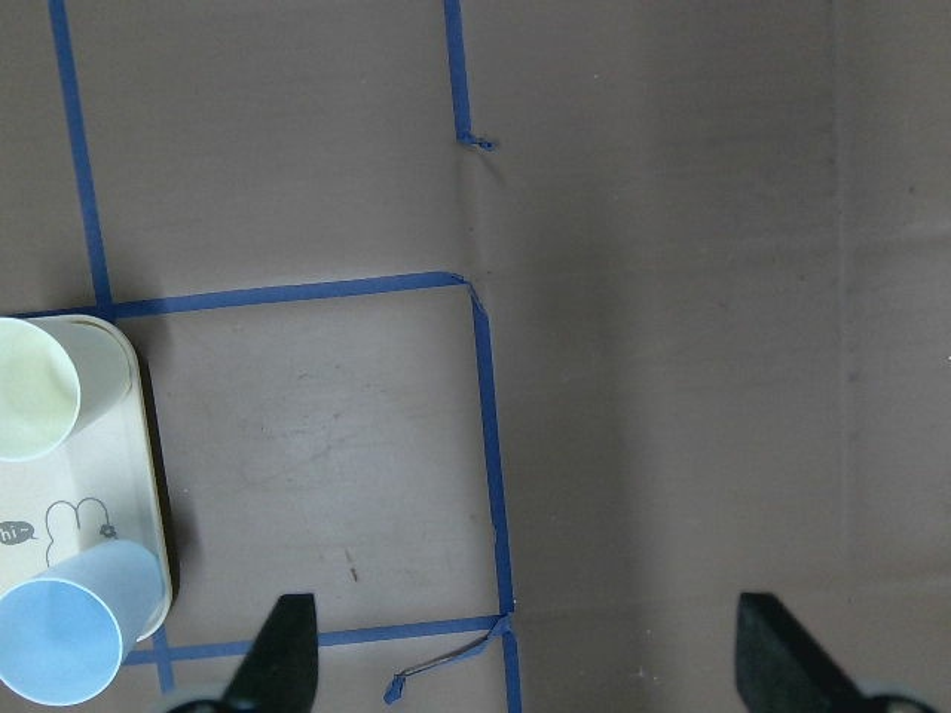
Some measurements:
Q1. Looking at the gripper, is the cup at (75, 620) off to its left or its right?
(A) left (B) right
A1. (A) left

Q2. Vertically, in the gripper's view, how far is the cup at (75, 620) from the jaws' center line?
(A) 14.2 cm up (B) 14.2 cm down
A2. (B) 14.2 cm down

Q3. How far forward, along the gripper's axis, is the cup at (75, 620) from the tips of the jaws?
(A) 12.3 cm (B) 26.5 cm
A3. (B) 26.5 cm

